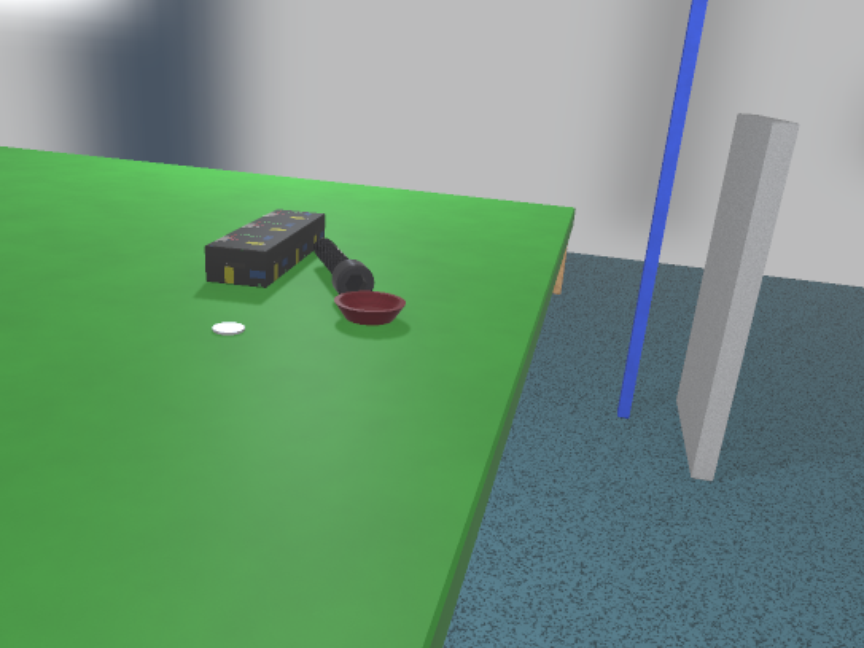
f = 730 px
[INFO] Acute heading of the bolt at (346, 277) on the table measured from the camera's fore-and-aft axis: 21°
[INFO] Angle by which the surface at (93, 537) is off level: 0°
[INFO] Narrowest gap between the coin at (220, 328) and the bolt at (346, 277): 9.2 cm
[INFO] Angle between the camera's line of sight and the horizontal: 19°
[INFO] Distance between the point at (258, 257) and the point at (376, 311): 13.2 cm
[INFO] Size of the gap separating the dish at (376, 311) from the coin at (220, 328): 6.9 cm
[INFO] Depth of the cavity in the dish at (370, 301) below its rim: 1.0 cm
